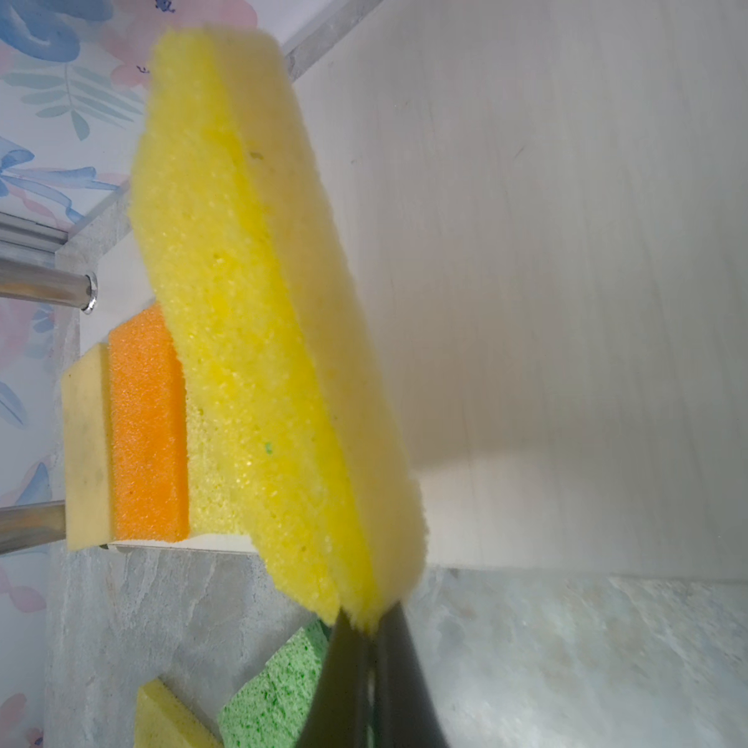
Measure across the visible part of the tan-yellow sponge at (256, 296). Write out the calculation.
Actual size ≈ 10.9 cm
Edge pixels: (173, 31), (359, 626)
Size in pixels = √((359 − 173)² + (626 − 31)²) = 623 px
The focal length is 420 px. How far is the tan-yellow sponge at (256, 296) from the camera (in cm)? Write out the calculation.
Distance from the camera = focal length × actual size ÷ size in pixels = 420 × 10.9 ÷ 623 = 7.3 cm
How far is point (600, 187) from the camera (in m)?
0.11
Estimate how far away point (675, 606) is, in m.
0.15
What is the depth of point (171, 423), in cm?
20.7
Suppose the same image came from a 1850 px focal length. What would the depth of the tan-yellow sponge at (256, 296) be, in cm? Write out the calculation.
Distance from the camera = focal length × actual size ÷ size in pixels = 1850 × 10.9 ÷ 623 = 32.4 cm
